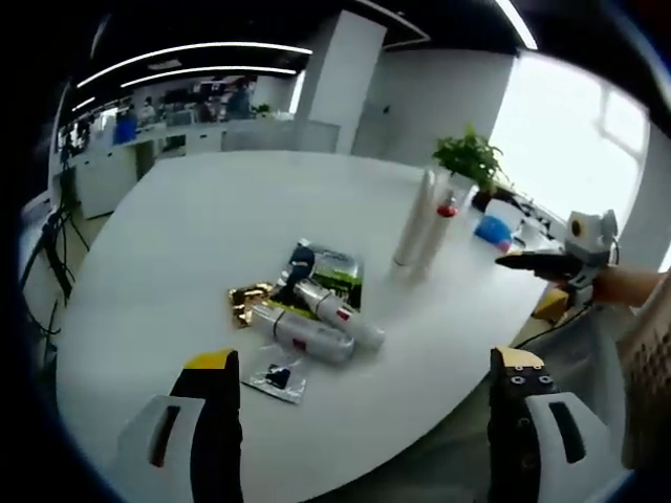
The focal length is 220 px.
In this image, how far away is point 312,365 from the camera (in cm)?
20.9

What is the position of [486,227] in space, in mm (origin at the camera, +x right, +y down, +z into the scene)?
(408, -94, 617)

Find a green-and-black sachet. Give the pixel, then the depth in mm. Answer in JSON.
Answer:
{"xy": [330, 272], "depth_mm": 330}

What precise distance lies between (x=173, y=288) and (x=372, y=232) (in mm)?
395

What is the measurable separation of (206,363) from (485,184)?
1115mm

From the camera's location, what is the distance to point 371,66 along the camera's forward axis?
2.055m

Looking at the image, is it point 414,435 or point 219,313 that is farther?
point 219,313

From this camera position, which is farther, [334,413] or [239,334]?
[239,334]

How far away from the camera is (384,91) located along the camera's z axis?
268.4 cm

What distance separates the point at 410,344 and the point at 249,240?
0.996 feet

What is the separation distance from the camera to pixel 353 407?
18.1 centimetres

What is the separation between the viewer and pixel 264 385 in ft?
0.572

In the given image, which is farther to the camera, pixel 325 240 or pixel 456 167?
pixel 456 167

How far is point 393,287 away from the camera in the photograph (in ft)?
1.126

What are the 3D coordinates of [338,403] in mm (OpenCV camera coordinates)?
(-19, 142, 181)

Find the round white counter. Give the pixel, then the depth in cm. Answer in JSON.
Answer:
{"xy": [179, 236], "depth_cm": 30.6}

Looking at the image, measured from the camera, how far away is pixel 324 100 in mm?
2157

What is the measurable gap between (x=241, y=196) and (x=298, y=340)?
0.423 metres

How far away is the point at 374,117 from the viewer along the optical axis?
9.678 feet
